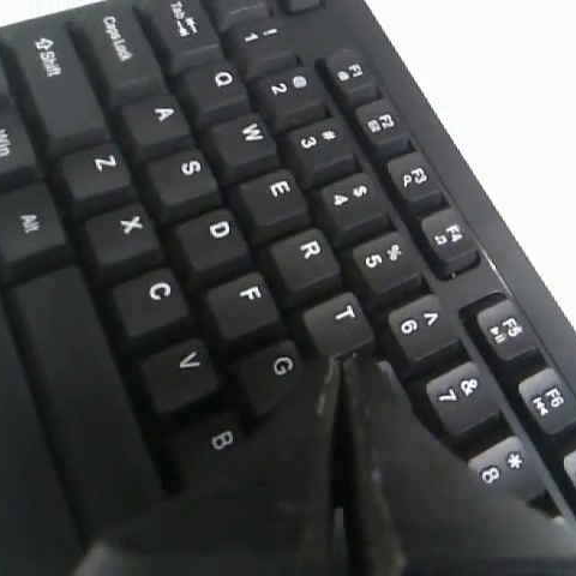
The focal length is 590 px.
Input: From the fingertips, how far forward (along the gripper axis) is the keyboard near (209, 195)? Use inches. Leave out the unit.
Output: 1.9
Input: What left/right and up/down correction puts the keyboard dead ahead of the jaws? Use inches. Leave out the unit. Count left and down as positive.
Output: [+1.3, -1.5]
